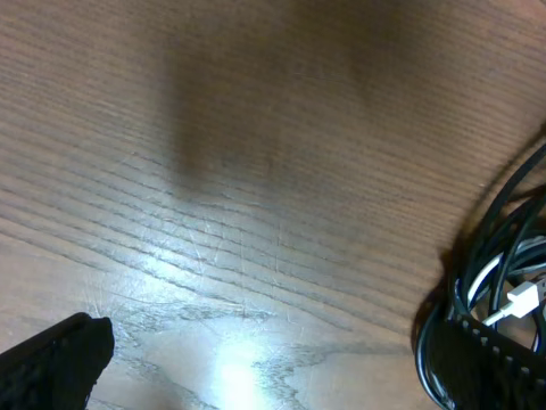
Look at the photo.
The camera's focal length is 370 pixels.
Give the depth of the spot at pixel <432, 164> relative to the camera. 19.0 cm
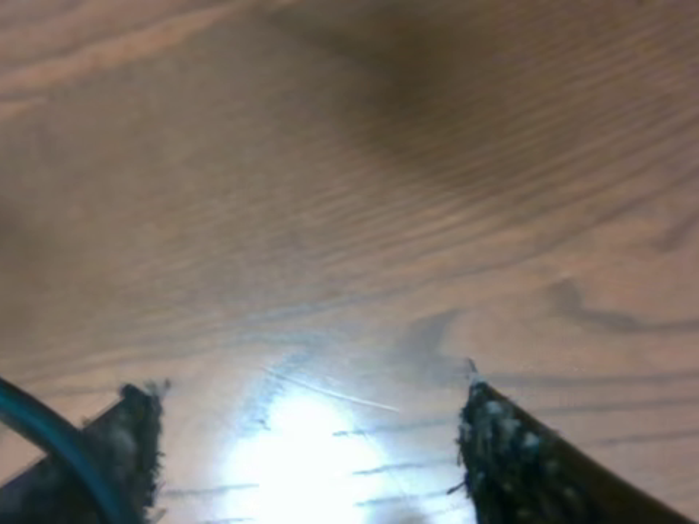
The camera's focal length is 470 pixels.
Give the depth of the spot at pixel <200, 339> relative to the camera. 25.7 cm
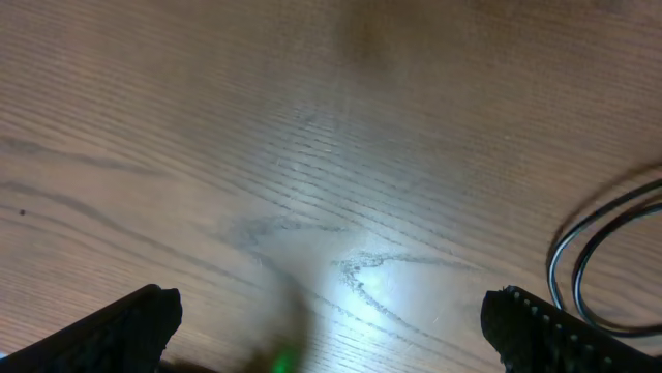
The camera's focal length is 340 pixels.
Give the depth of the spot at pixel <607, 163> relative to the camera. 21.7 cm
